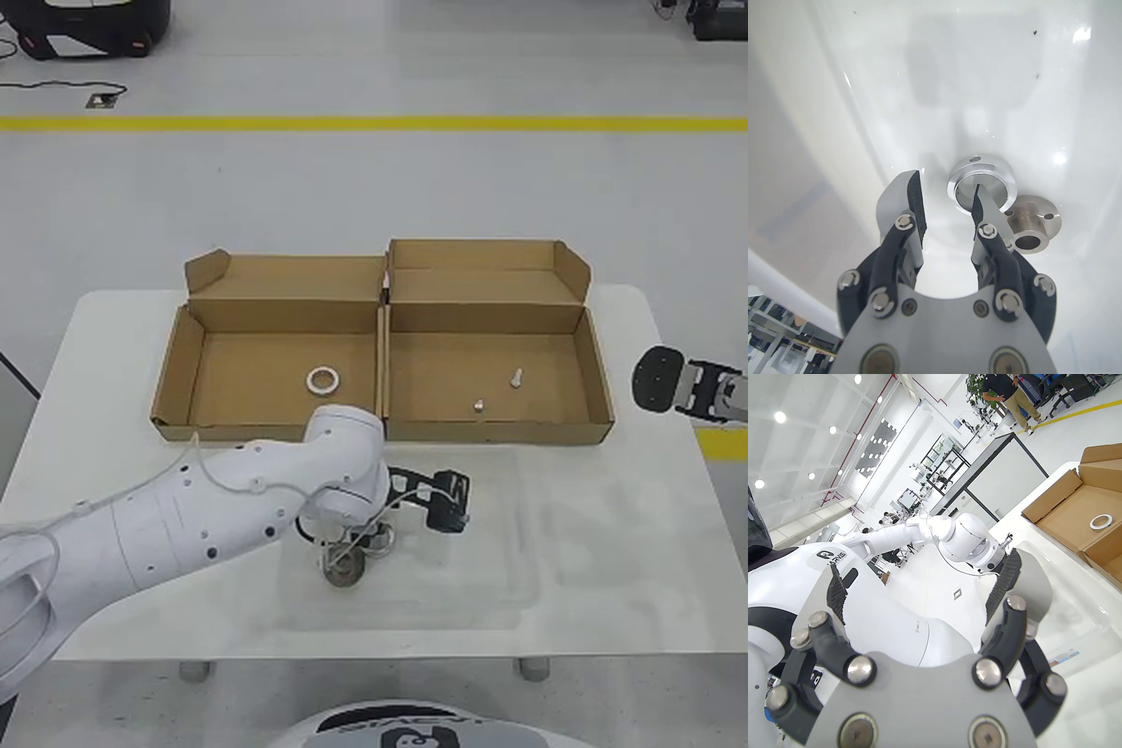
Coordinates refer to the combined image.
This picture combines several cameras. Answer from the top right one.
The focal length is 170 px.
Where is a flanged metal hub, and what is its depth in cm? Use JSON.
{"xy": [1033, 227], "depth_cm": 12.0}
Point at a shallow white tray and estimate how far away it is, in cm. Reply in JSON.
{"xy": [865, 88], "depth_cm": 10.4}
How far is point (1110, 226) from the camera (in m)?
0.134
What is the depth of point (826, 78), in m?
0.103
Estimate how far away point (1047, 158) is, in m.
0.110
